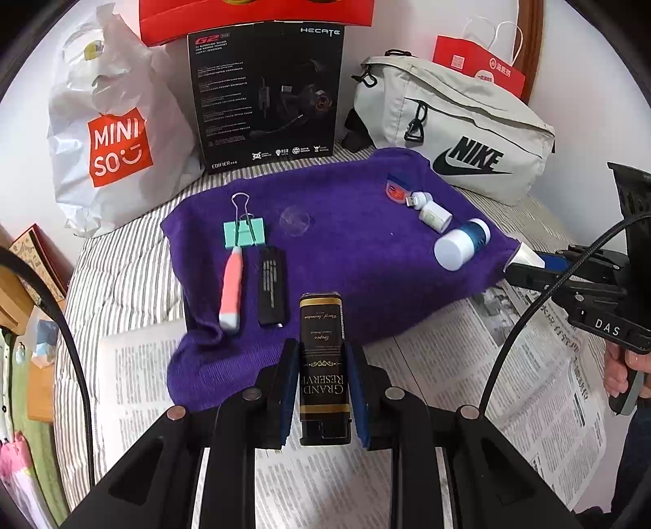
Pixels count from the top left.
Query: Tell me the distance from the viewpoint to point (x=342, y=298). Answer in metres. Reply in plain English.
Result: The depth of point (x=342, y=298) is 0.214 m.
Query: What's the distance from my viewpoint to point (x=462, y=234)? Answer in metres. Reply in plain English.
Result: Looking through the camera, point (x=462, y=234) is about 0.221 m away.
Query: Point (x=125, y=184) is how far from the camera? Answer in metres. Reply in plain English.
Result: The camera sees point (x=125, y=184) at a depth of 0.219 m.
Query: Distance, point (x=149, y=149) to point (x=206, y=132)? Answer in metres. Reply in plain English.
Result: Measured in 3D, the distance from point (x=149, y=149) to point (x=206, y=132) is 0.103 m.
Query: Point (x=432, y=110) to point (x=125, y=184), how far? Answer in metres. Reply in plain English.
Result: As the crow flies, point (x=432, y=110) to point (x=125, y=184) is 0.429 m.
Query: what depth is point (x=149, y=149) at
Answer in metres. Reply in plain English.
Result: Relative to the camera, point (x=149, y=149) sits at a depth of 0.208 m.
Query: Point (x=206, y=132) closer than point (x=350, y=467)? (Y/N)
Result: N
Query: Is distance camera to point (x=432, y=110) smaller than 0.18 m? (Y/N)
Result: N
